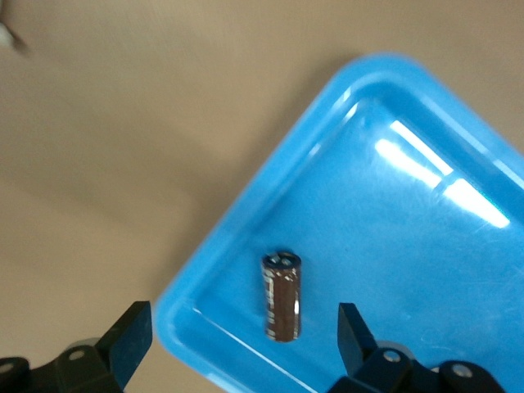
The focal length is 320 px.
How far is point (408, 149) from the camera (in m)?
0.22
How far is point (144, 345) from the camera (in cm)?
14.3
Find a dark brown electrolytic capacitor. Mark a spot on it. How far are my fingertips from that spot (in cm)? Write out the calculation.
Where the fingertips would meet: at (244, 320), depth ≈ 16.4 cm
Dark brown electrolytic capacitor: at (282, 297), depth ≈ 22.2 cm
Ahead = object depth - fingertip depth = 22.2 - 16.4 = 5.8 cm
Right of the fingertips ≈ 2.3 cm
Down from the fingertips ≈ 0.6 cm
Total distance = √(ahead² + right² + down²) = √(5.8² + 2.3² + 0.6²) = 6.3 cm
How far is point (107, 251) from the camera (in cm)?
25.8
